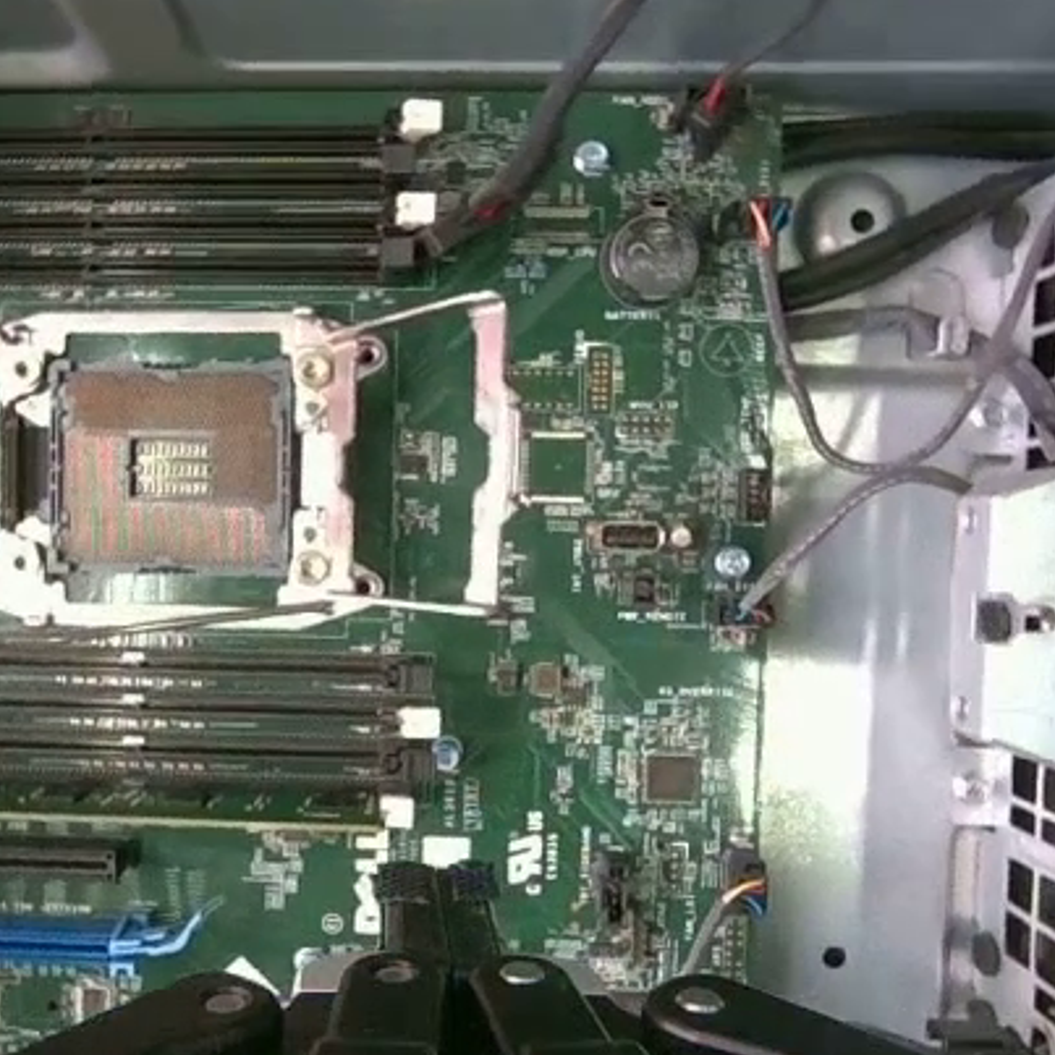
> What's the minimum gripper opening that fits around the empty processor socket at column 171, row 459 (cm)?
5.7 centimetres or so.
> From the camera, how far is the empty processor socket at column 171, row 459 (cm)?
About 24.8 centimetres.
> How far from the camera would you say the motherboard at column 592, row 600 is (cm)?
That's 24.7 centimetres.
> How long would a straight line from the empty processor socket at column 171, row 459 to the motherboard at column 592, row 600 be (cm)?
I get 10.7 centimetres.
